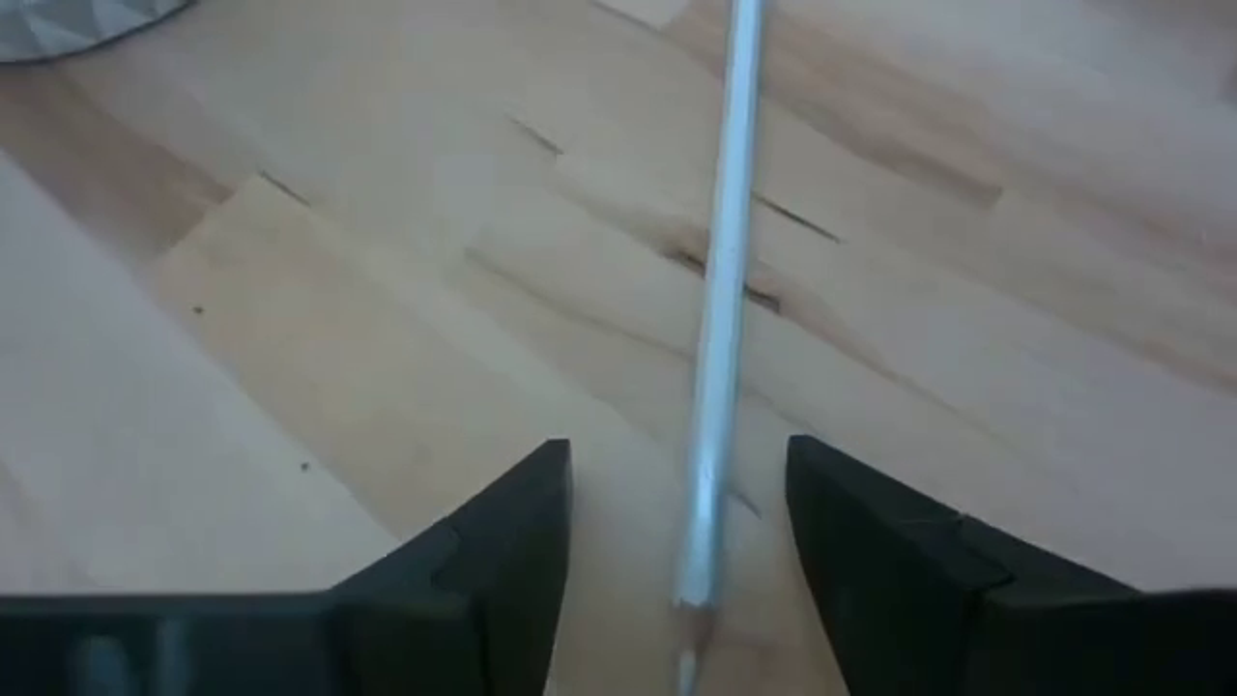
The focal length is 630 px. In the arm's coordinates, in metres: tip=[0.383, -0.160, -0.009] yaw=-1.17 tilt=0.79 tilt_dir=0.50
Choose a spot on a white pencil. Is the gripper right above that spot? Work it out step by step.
White pencil: pixel (716, 331)
Spot straight below the gripper: (681, 463)
Offset right in the picture ≈ 0.007 m
Offset up in the picture ≈ 0.026 m
Picture right, in the arm's axes = (cos(yaw), sin(yaw)) = (cos(-1.17), sin(-1.17)) = (0.390, -0.921)
Picture up, in the arm's axes = (-sin(yaw), cos(yaw)) = (0.921, 0.390)
Move = offset right · picture right + offset up · picture up = 0.007 · (0.390, -0.921) + 0.026 · (0.921, 0.390) = (0.027, 0.004) m
New position = tip + move = (0.383, -0.160) + (0.027, 0.004) = (0.410, -0.156) m
Length of the move = √(0.027² + 0.004²) = 0.027 m
Lined up (within 0.02 m)? 0.027 ≥ 0.02, so no
